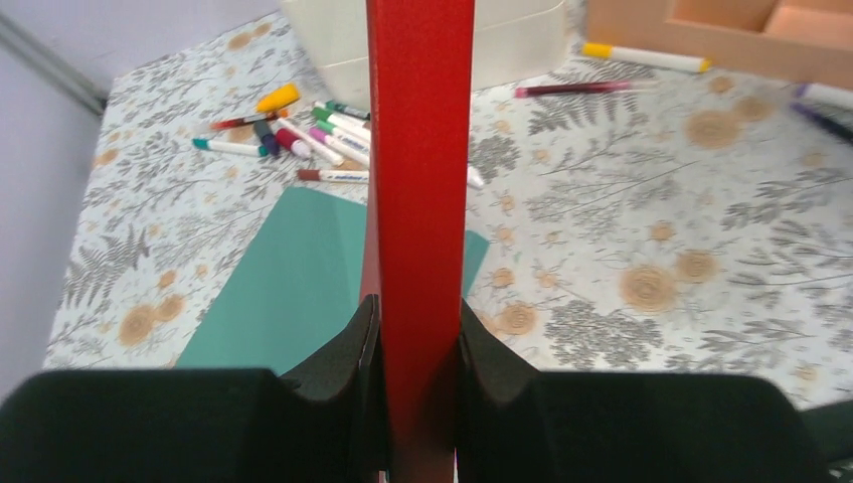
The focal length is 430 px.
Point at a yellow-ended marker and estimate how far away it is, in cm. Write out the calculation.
Location: (670, 60)
Edges: (583, 48), (709, 67)
Size in the image = √((709 - 583)² + (67 - 48)²) = 127 px
True size ≈ 12.3 cm
Depth = focal length × true size / size in the image = 430 × 12.3 / 127 = 41.6 cm
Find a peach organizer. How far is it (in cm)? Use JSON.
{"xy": [783, 39], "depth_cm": 37.0}
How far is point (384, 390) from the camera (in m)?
0.105
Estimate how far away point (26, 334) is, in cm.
51.2
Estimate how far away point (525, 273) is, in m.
0.378
